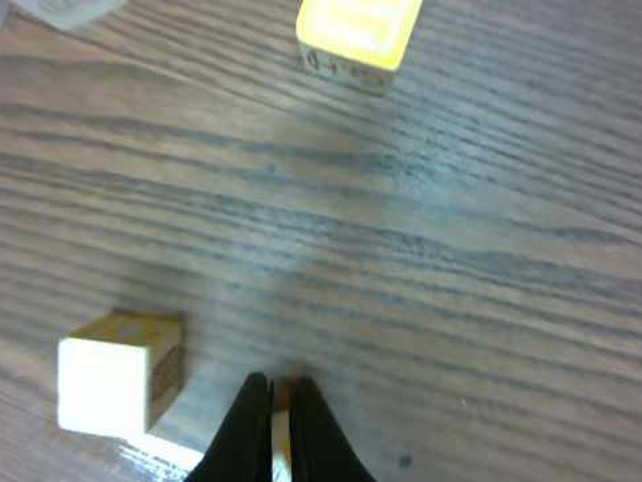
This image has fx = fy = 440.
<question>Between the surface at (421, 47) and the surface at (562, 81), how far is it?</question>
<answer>I get 4.7 cm.</answer>
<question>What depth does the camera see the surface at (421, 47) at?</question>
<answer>It's 14.8 cm away.</answer>
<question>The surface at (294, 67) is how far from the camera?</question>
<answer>15.1 cm from the camera.</answer>
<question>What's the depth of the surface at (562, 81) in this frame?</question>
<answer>It's 14.7 cm away.</answer>
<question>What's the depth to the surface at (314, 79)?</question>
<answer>Somewhere near 15.1 cm.</answer>
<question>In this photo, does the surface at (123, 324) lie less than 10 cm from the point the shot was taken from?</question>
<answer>nope</answer>
